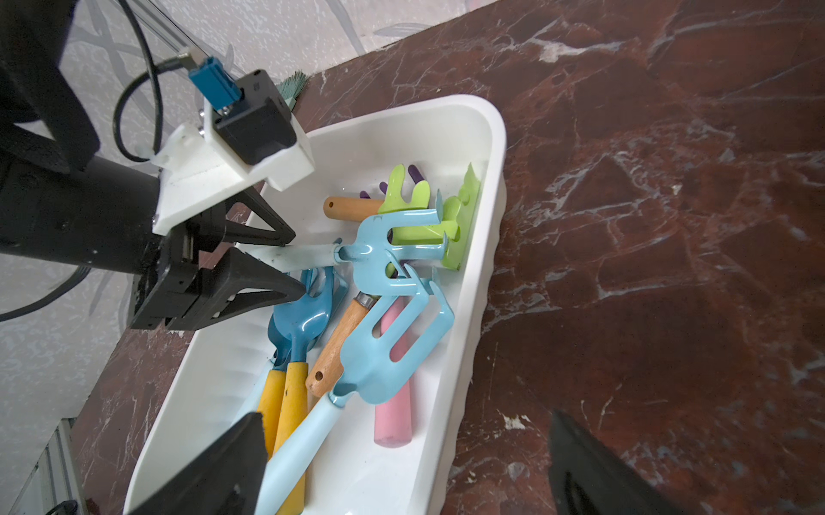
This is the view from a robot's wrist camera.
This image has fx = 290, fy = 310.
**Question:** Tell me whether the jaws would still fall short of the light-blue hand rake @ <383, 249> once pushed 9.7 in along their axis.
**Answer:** Nope

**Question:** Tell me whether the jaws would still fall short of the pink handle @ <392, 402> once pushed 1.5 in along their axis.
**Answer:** Yep

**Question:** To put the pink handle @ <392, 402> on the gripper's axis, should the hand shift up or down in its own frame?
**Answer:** Down

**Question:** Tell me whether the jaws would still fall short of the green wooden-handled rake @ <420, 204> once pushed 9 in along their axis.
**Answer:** Nope

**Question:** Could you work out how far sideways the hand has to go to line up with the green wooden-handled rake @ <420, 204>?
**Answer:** 0.011 m right

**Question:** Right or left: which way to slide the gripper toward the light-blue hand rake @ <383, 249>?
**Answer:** Left

